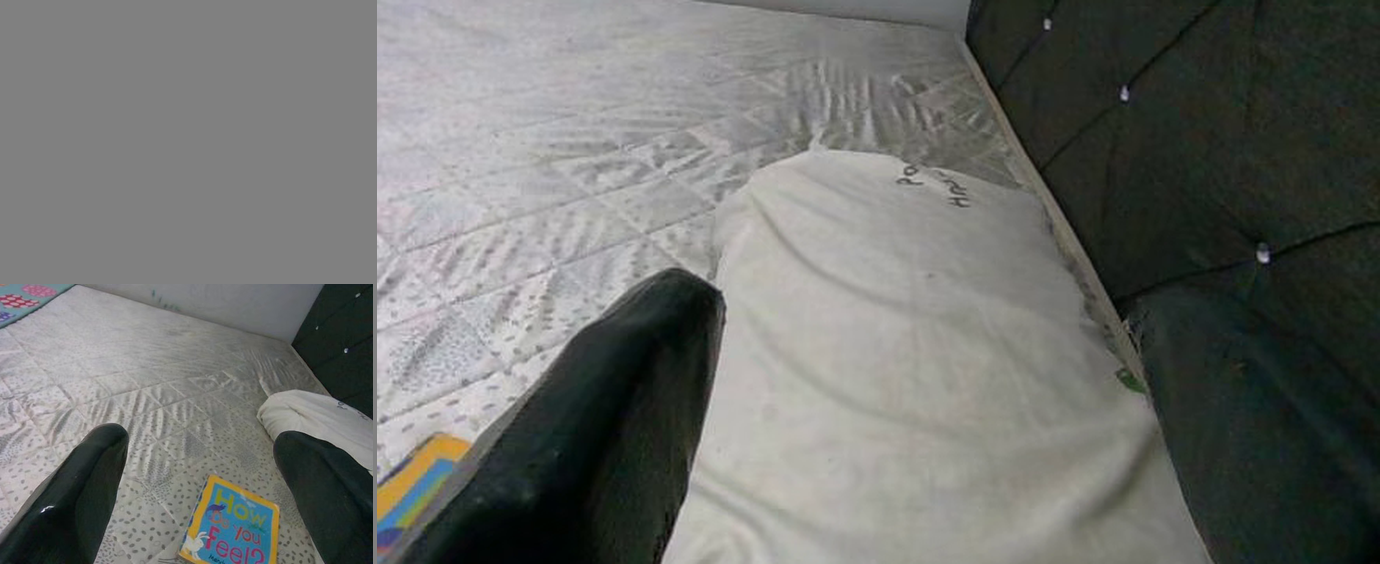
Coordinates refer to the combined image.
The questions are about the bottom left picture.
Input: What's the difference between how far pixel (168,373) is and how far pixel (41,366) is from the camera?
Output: Approximately 5.8 in.
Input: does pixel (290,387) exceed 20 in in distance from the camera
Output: Yes.
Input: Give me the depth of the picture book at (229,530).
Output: Roughly 18.0 in from the viewpoint.
